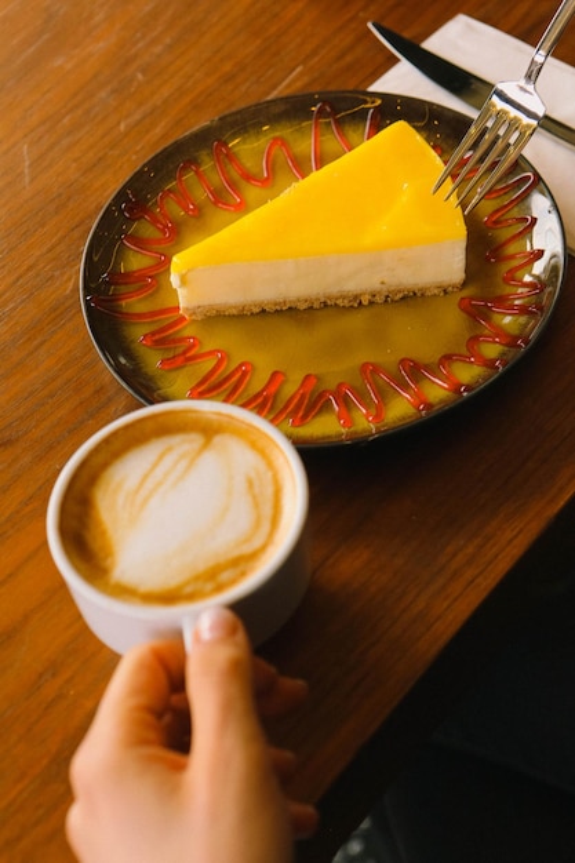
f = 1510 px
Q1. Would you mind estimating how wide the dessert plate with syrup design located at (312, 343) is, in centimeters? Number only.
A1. 20.2

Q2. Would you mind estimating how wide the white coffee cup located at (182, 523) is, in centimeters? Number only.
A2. 9.3

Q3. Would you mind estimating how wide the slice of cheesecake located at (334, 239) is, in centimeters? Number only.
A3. 5.9

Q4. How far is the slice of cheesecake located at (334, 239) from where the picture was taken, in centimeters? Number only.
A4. 65.5

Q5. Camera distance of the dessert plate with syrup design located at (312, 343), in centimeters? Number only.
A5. 64.0

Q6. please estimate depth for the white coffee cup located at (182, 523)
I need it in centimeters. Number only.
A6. 53.4

